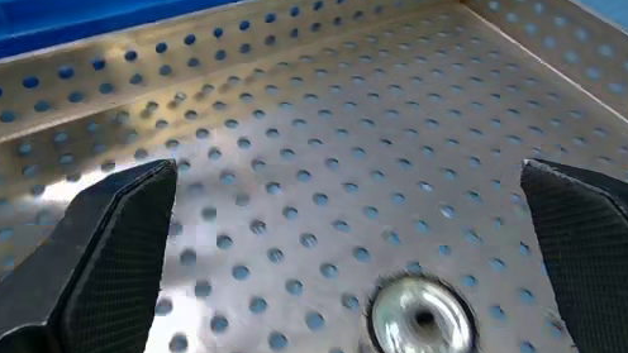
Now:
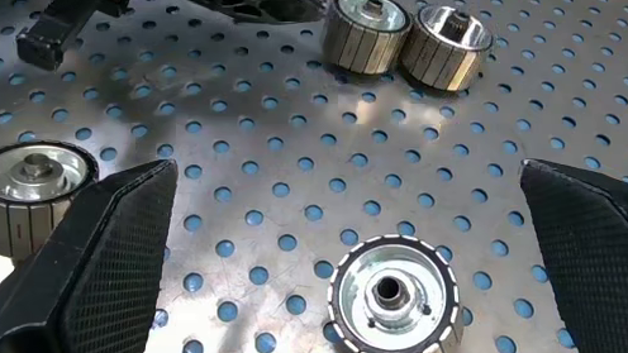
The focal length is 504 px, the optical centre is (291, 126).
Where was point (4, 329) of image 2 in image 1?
on the gripper
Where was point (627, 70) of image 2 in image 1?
out of view
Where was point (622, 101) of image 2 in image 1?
out of view
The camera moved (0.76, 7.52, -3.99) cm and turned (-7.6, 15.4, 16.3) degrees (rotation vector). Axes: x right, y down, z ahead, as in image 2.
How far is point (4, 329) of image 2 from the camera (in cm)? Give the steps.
Match in image 1: it moves with the camera, so can't triangulate
Depth by eye ~ 5.4 cm
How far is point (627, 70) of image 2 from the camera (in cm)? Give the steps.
Match in image 1: out of view, so can't triangulate
Depth by eye ~ 24.6 cm
